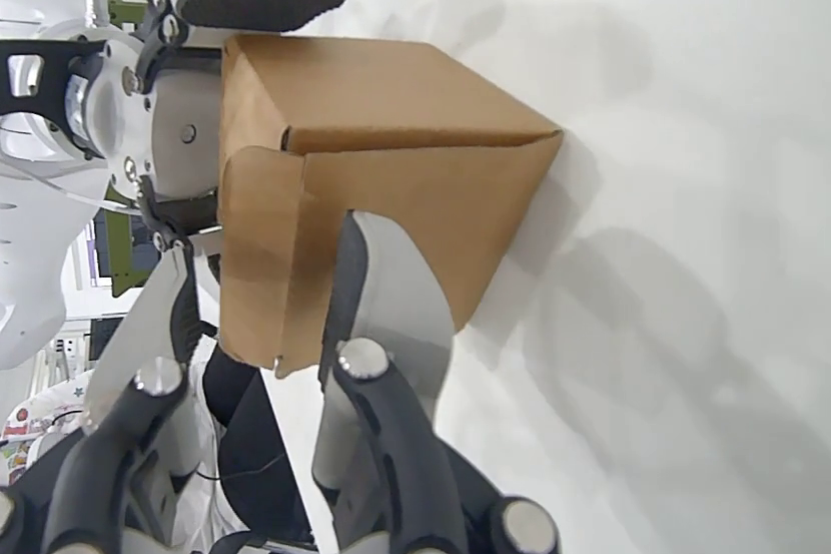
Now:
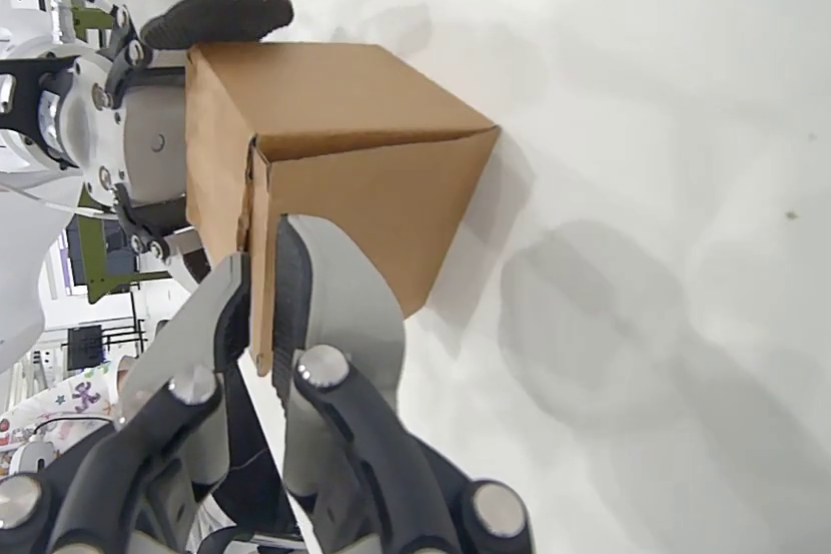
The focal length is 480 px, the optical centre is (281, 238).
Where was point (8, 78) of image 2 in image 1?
[36, 60]
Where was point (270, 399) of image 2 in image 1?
[292, 407]
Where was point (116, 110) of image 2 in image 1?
[146, 96]
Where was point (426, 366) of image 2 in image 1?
[469, 385]
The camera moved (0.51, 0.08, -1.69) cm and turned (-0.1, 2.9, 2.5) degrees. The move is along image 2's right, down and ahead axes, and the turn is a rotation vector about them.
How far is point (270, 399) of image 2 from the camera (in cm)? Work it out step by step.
Same point in image 1: (292, 407)
Lens distortion: small
Without the rotation = (292, 407) rotated by (0.1, -2.9, -2.5) degrees = (275, 406)
Disparity in y = 406 - 399 = 7 px, too small to triangulate
Depth by eye ~ 44.5 cm
